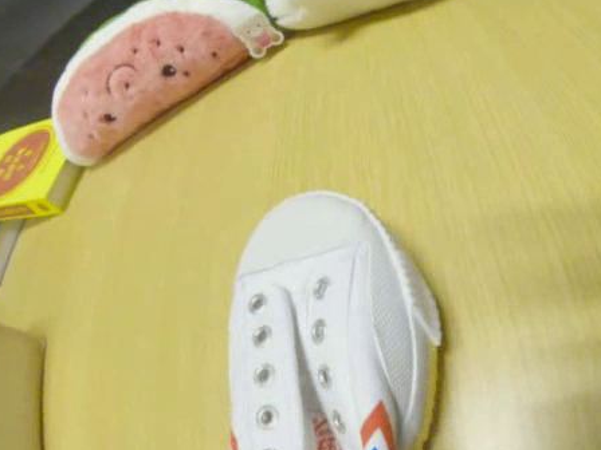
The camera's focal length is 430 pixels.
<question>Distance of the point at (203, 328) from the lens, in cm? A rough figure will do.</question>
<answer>25cm</answer>
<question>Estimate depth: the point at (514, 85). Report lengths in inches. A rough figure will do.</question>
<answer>9in</answer>
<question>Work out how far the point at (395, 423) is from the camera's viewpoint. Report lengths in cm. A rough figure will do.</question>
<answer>12cm</answer>
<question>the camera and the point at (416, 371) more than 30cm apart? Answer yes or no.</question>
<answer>no</answer>
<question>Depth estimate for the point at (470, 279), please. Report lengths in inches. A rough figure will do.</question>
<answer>7in</answer>
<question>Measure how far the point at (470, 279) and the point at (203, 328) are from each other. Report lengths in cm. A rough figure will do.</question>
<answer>16cm</answer>
